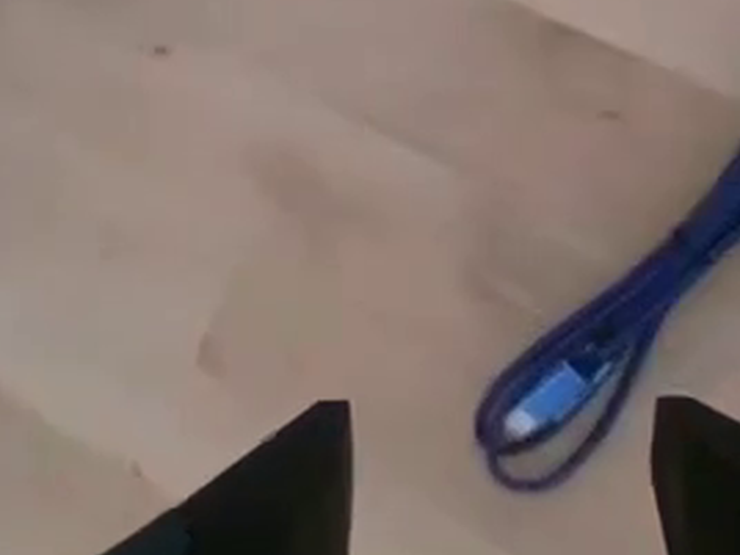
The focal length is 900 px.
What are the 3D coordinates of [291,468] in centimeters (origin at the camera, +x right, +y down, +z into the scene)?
(-0.7, 1.8, 8.3)

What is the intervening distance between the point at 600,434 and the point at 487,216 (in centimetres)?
6.7

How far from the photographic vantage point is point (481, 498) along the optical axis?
260mm

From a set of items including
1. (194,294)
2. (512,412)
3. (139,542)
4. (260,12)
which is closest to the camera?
(139,542)

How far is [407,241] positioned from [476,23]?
0.063 meters

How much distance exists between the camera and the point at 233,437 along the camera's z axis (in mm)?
288

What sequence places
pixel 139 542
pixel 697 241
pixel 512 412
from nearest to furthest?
pixel 139 542 < pixel 697 241 < pixel 512 412

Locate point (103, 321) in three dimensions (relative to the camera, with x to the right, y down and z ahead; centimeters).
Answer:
(-8.8, 1.5, 30.0)

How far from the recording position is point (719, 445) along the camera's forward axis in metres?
0.088

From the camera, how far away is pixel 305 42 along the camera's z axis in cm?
26.0

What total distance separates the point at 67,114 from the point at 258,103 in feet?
0.228

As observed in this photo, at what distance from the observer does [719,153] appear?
0.222 meters

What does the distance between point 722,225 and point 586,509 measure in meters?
0.089

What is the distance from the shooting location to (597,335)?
230mm

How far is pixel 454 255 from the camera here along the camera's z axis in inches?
9.94

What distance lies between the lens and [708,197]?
221mm

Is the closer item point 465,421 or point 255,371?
point 465,421

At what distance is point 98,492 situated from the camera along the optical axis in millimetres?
311

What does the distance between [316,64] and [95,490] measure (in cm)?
16.5

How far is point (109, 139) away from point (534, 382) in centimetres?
15.5

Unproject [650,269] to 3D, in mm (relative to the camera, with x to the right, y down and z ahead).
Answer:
(72, -2, 225)

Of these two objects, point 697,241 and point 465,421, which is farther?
point 465,421

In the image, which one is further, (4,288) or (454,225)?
(4,288)
